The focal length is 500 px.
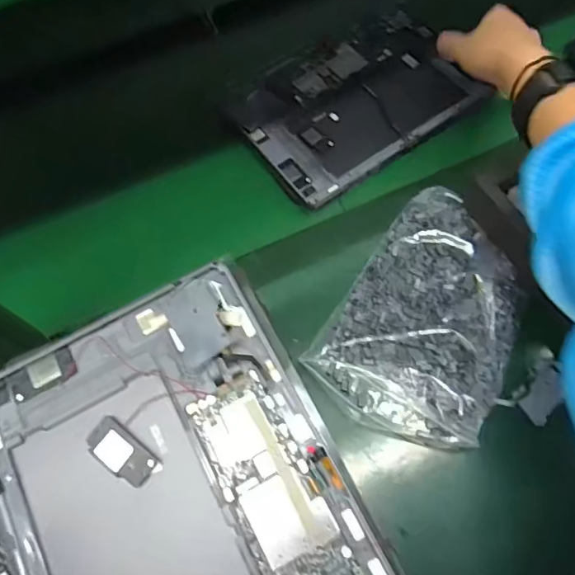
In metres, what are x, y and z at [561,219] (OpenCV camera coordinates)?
(0.168, -0.041, 0.304)

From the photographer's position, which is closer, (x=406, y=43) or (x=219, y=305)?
(x=219, y=305)

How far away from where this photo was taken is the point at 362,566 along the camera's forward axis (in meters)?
0.249

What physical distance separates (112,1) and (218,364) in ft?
1.571

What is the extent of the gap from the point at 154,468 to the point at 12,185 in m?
0.396

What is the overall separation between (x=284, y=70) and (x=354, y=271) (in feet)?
0.823

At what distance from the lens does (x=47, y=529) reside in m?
0.265

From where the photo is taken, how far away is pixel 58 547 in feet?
0.863

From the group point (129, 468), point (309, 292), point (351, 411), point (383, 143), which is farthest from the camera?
point (383, 143)

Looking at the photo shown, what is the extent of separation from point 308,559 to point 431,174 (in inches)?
14.68

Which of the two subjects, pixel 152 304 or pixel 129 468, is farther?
pixel 152 304

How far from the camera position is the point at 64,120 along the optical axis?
1.824ft

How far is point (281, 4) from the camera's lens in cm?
61.3

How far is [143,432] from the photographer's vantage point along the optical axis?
0.281 m

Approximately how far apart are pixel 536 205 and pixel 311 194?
0.214 meters

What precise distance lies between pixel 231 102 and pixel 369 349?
0.303 m

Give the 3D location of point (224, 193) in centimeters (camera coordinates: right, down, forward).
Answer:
(-6.4, -9.6, 51.2)

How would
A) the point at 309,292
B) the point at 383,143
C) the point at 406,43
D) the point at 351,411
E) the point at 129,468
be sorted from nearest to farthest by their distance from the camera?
the point at 129,468, the point at 351,411, the point at 309,292, the point at 383,143, the point at 406,43

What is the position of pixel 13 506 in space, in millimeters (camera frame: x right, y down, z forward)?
(-145, 116, 268)

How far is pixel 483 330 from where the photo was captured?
0.408m

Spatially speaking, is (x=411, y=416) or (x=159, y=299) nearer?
(x=159, y=299)

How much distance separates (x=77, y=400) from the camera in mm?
288

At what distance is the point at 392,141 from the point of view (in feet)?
1.662
